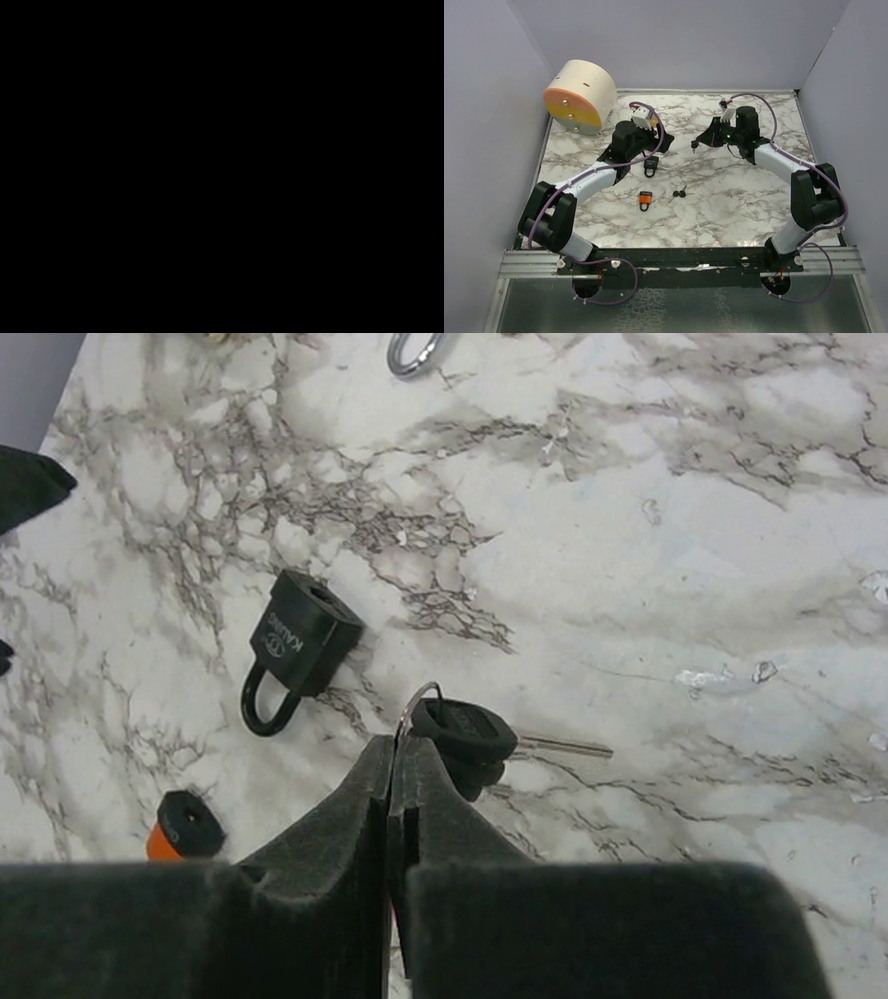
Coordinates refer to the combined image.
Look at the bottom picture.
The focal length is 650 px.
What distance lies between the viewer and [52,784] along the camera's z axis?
48.7cm

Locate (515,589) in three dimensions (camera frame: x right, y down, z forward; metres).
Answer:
(0.032, -0.035, 0.295)

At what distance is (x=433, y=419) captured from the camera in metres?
0.338

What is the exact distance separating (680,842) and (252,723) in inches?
9.05

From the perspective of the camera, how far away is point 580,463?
28.8cm

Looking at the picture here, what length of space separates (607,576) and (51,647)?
1.525ft

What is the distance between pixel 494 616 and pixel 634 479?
84mm

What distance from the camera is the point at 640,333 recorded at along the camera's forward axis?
0.283 m

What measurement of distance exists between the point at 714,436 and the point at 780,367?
3.3 centimetres

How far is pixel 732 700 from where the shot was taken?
23.8 centimetres

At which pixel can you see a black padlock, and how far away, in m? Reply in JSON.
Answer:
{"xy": [296, 645], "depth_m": 0.329}

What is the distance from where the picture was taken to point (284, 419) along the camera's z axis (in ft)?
1.328

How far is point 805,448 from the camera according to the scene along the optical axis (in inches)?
9.42

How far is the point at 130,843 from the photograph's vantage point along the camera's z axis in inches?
16.53

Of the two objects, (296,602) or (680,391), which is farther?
(296,602)

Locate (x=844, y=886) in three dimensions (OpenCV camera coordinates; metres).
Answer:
(0.131, 0.072, 0.211)

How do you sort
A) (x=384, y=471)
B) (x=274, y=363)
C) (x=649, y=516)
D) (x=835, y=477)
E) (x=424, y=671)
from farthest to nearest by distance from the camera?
(x=274, y=363) > (x=384, y=471) > (x=424, y=671) > (x=649, y=516) > (x=835, y=477)

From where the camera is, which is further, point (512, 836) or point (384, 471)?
point (384, 471)
